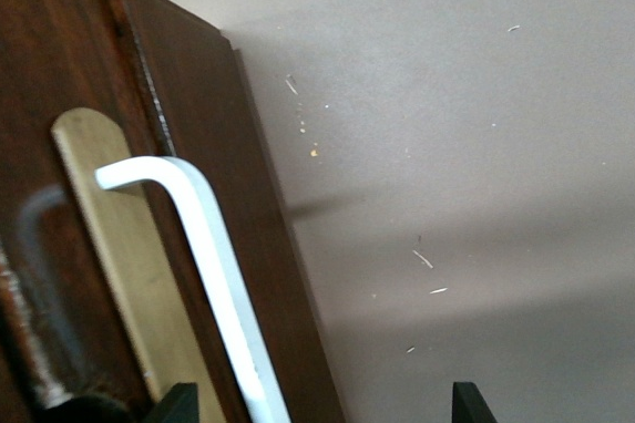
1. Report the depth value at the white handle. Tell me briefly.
About 136 mm from the camera.
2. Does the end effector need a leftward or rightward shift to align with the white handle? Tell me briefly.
I'm going with left.
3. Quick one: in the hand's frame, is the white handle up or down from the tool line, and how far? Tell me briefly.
Target offset 78 mm up.
